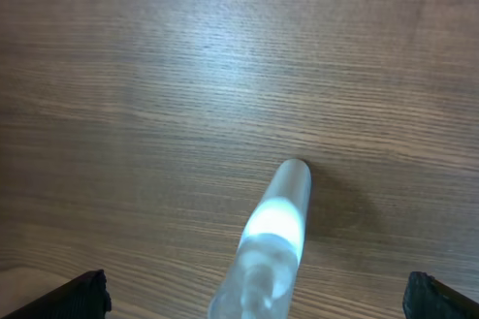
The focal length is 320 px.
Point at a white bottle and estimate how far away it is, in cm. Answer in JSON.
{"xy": [249, 305], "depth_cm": 12.2}
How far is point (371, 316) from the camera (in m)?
0.258
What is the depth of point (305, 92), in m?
0.223
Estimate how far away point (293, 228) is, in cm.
15.2
